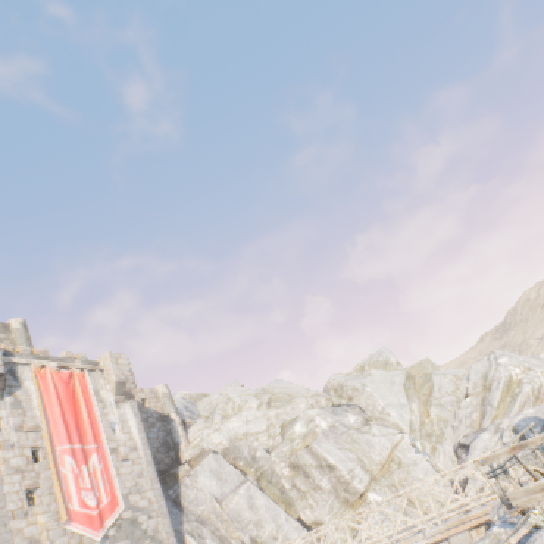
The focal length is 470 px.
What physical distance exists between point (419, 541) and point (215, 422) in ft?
80.1

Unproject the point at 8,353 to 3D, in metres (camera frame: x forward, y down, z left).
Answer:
(24.31, 4.13, 12.29)

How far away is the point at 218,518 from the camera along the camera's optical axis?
2836 centimetres

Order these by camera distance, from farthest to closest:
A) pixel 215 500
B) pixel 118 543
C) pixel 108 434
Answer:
pixel 215 500
pixel 108 434
pixel 118 543

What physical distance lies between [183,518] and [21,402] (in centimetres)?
1157

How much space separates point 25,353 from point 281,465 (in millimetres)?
18104

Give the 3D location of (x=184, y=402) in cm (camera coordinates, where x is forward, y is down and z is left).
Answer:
(3899, 1089, 691)

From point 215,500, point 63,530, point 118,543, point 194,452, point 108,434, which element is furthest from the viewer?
point 194,452

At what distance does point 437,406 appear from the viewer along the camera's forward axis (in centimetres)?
3471

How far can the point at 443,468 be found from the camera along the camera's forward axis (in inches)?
1156

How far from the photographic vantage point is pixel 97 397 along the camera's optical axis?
88.0ft

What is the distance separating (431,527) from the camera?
12.9 meters

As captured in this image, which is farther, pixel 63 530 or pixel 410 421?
pixel 410 421

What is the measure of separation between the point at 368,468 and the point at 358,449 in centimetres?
167

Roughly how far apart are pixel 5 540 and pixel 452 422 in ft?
91.5

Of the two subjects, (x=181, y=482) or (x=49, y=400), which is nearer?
(x=49, y=400)

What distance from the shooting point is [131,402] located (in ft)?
93.4

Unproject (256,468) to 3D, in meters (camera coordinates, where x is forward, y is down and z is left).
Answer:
(32.91, 14.28, 1.00)

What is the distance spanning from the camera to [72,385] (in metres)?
25.8

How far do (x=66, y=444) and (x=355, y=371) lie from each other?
25.2 meters

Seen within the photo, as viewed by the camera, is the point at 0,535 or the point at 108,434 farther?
the point at 108,434

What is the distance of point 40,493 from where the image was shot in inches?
833

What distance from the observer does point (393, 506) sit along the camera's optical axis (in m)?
28.4
